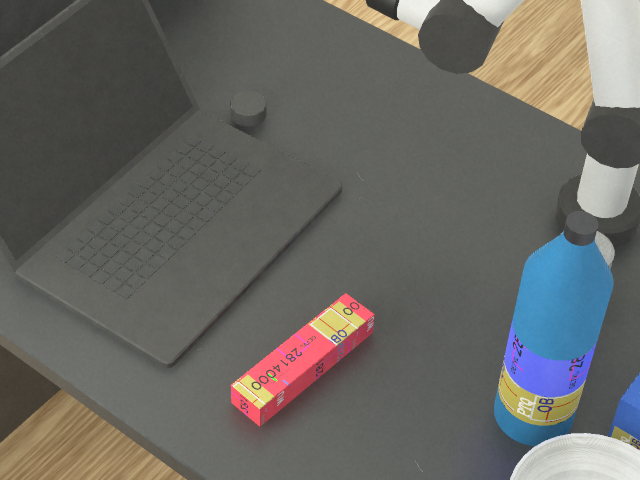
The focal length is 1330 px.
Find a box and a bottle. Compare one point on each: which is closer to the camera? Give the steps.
Box: pixel (302, 359), depth: about 146.8 cm
Bottle: pixel (553, 334), depth: about 129.8 cm
Comparison: 129.8 < 146.8
Closer: bottle
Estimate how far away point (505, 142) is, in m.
1.76
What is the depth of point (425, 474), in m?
1.41
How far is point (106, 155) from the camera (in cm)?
166.0
